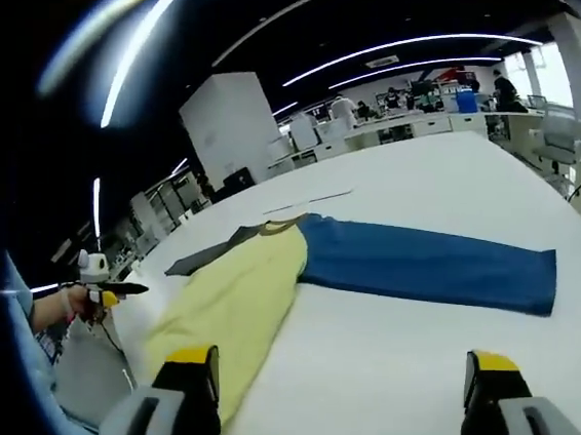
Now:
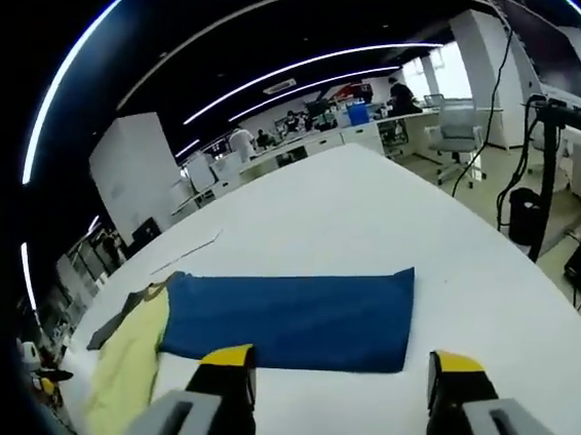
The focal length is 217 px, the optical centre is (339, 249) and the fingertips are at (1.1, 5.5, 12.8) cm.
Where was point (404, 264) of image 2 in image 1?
[543, 246]
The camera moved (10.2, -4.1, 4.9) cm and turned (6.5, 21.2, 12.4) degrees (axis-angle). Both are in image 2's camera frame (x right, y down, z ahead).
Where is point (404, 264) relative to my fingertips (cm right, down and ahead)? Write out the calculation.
Same point in image 1: (543, 246)
Lens distortion: too large to triangulate
Depth by eye ~ 19.6 cm
Right of the camera ~ 6.1 cm
Down from the camera ~ 1.4 cm
Offset = (right, down, depth) - fingertips = (6.1, 1.4, 19.6) - (1.1, 5.5, 12.8) = (5.0, -4.1, 6.8) cm
If I closed now, would that point be between the fingertips? no
